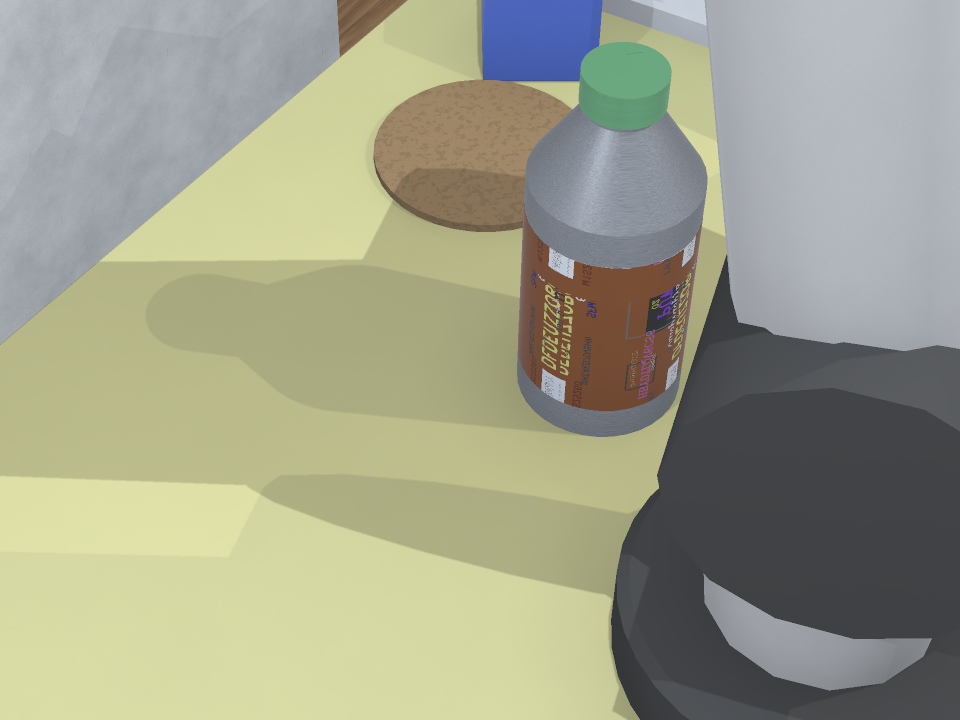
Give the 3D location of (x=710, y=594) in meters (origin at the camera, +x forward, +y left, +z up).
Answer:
(0.586, -0.074, -0.076)

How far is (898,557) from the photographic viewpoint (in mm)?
490

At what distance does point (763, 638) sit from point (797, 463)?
0.359 ft

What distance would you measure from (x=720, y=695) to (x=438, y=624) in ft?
0.354

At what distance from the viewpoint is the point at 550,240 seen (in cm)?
62.6

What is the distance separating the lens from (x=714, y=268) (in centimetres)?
74.9

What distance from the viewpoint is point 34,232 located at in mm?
1219

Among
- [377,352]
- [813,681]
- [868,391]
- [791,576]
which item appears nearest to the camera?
[868,391]

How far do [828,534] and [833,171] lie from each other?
11.4 cm

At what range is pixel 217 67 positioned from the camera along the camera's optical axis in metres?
1.318

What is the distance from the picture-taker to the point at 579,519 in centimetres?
66.0

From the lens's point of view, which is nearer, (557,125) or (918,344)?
(918,344)

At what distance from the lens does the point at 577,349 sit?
654 mm

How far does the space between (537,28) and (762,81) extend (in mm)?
400

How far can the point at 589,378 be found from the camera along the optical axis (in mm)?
663

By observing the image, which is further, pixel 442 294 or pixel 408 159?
pixel 408 159

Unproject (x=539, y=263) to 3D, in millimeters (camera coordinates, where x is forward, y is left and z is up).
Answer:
(639, -21, 34)
